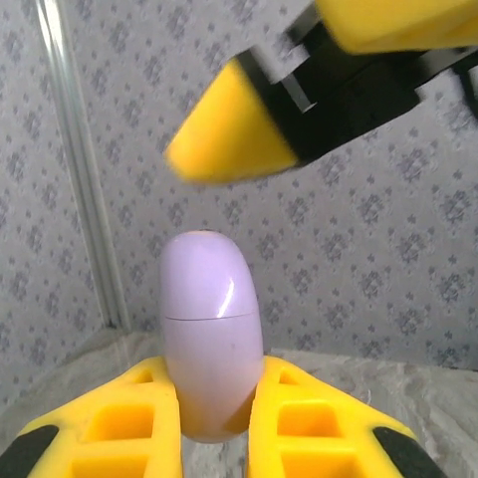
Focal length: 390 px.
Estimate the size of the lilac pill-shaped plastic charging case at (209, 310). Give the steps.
Actual span ≈ 4.3 cm
Edge pixels: (202, 231), (222, 440)
Apparent span = sqrt((222 - 202)^2 + (440 - 231)^2) = 210 px
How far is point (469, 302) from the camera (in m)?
0.599
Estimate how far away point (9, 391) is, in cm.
64.6
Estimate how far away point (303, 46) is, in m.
0.186
